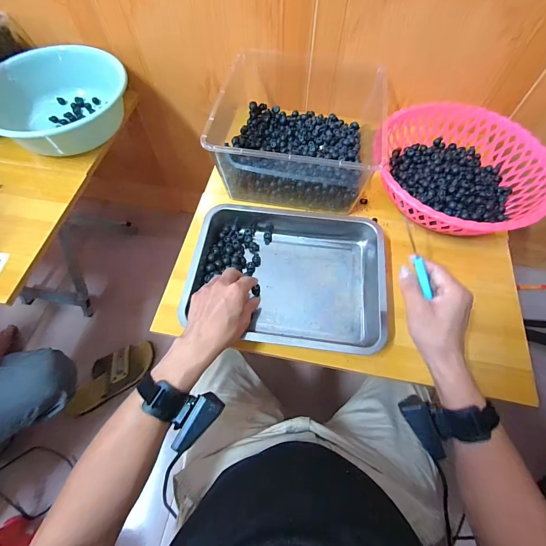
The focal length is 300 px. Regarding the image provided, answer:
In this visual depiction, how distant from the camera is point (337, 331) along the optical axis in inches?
19.35

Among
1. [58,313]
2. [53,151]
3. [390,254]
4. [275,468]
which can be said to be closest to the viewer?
[275,468]

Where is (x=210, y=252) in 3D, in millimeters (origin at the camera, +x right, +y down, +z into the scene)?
(-110, -36, 533)

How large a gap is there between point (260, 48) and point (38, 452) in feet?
3.75

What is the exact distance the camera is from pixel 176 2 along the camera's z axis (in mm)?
606

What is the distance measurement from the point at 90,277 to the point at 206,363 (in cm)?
80.1

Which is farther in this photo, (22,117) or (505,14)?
(22,117)

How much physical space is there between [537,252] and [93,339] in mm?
1450

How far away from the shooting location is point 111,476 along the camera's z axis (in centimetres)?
31.6

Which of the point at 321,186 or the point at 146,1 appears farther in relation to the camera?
the point at 146,1

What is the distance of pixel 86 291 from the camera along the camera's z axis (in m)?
0.99

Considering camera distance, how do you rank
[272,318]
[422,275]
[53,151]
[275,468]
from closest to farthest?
[422,275], [275,468], [272,318], [53,151]

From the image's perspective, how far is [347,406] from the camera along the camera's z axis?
0.61 metres

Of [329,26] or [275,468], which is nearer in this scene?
[275,468]

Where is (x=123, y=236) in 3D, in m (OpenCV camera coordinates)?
(-0.517, -0.125, 1.054)

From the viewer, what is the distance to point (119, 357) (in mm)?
917

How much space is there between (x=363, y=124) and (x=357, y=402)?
1.974 ft

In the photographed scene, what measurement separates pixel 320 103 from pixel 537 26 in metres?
0.40

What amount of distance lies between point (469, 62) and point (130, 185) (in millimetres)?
965

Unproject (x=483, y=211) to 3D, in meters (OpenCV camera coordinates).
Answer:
(0.368, -0.107, 0.533)

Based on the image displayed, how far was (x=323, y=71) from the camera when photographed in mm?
659

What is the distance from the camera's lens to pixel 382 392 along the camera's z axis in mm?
606

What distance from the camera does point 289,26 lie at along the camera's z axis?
60.3 centimetres
